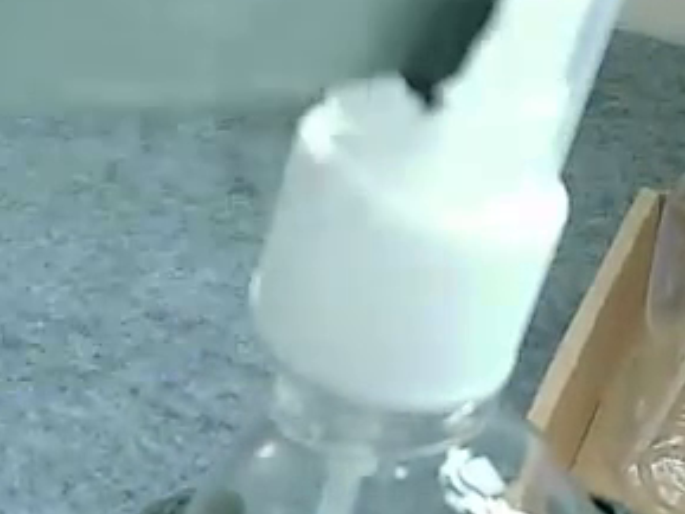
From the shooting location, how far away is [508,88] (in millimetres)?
89

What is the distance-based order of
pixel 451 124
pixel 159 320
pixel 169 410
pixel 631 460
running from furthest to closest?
pixel 159 320, pixel 169 410, pixel 631 460, pixel 451 124

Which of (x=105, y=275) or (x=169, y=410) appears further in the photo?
(x=105, y=275)

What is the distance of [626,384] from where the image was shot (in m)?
0.307

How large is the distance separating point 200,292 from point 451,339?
0.260m

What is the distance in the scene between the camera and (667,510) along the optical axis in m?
0.267

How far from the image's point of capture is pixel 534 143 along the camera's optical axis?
0.092 meters

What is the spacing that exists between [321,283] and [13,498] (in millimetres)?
214

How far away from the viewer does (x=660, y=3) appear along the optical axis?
0.480 m

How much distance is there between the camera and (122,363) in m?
0.325

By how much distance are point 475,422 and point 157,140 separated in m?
0.345

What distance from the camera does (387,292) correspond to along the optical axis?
95 mm

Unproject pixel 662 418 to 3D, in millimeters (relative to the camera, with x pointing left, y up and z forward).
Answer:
(-88, -45, 288)

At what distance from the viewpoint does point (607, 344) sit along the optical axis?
0.296 meters

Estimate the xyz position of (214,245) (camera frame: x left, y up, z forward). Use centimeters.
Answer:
(4.4, 0.4, 37.3)

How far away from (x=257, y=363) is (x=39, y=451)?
0.065 metres

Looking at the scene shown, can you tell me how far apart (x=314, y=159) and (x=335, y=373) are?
2.0cm

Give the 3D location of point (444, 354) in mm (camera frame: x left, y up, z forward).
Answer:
(-9, -9, 97)

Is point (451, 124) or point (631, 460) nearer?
point (451, 124)

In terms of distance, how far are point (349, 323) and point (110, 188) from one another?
321mm

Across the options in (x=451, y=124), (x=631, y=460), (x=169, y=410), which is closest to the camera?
(x=451, y=124)

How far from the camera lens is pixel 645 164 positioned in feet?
1.330
